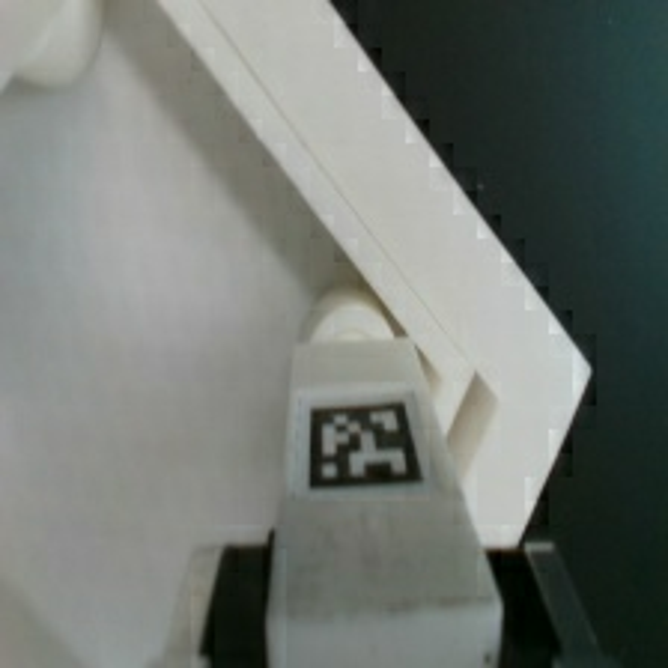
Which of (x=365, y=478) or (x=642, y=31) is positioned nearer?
(x=365, y=478)

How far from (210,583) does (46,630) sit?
0.422ft

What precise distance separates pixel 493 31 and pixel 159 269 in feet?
0.384

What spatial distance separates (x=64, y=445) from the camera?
0.160 metres

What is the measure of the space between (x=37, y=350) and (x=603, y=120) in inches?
7.59

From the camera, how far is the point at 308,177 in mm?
127

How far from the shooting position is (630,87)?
15.7cm

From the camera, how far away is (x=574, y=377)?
13.5 cm

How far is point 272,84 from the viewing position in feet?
0.406

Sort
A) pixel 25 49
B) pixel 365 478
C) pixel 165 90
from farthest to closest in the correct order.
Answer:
pixel 165 90 > pixel 25 49 > pixel 365 478

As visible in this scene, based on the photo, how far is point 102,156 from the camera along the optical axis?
0.491 ft

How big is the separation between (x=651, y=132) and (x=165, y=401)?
171 millimetres

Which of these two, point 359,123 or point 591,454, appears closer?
point 359,123

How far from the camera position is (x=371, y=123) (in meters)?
0.125

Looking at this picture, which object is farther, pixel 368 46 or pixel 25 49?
pixel 368 46

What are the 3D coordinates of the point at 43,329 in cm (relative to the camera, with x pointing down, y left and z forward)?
(0.0, 9.7, 15.6)

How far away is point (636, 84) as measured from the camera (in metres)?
0.157

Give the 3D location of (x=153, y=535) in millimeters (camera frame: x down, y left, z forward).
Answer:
(40, 64, 163)

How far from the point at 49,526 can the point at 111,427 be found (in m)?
0.030

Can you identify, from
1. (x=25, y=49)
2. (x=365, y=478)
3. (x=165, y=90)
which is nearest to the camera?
(x=365, y=478)

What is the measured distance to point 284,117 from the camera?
12.5cm

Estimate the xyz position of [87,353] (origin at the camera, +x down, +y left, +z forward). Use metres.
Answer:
(0.005, 0.083, 0.157)

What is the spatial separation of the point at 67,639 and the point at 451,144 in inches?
6.48
